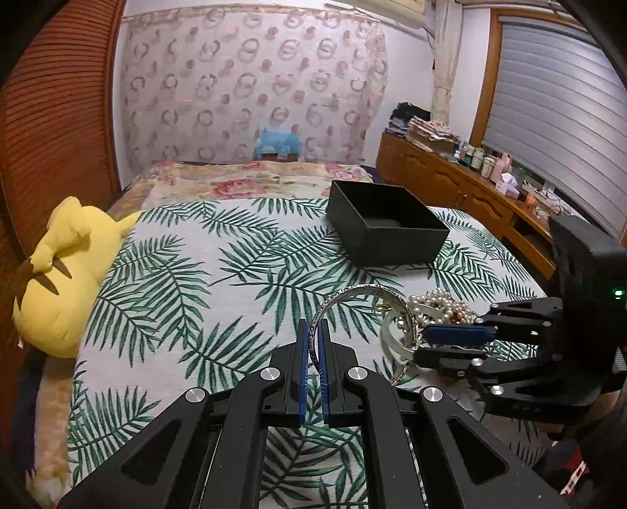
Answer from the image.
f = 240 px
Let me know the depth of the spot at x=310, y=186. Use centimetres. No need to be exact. 118 cm
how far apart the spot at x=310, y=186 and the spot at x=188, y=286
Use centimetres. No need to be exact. 105 cm
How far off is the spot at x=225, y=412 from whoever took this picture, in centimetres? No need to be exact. 7 cm
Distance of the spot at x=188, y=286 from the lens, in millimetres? 222 mm
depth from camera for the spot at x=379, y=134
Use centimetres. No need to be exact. 205 cm
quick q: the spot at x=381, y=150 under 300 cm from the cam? yep
